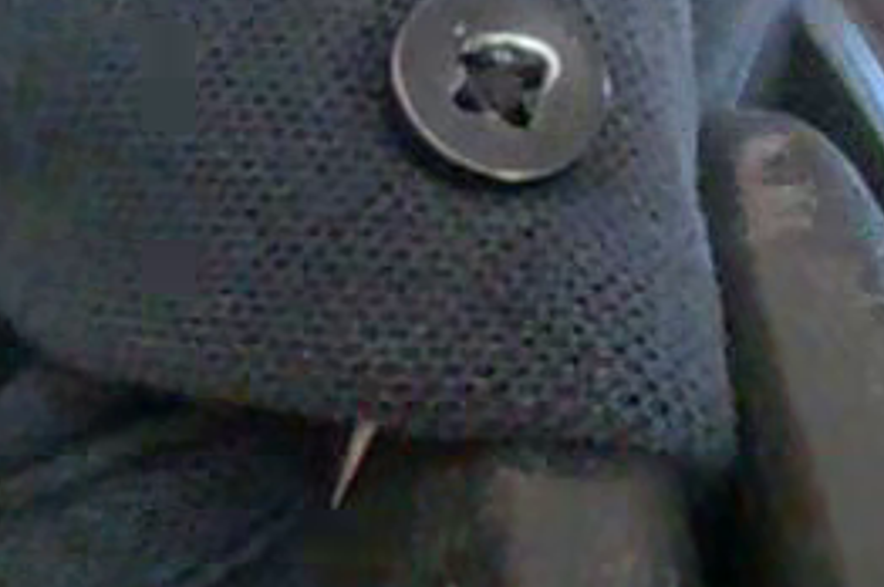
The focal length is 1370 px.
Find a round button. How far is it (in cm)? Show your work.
Location: (497, 69)
Opposite edges: (400, 30), (596, 128)
Span in pixels = √((596 − 400)² + (128 − 30)²) = 219 px
Real span ≈ 1.1 cm
Distance = focal length × real span / span in pixels = 1370 × 1.1 / 219 = 6.9 cm
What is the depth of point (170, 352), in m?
0.069
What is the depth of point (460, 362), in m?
0.061
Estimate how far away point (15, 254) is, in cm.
7.9
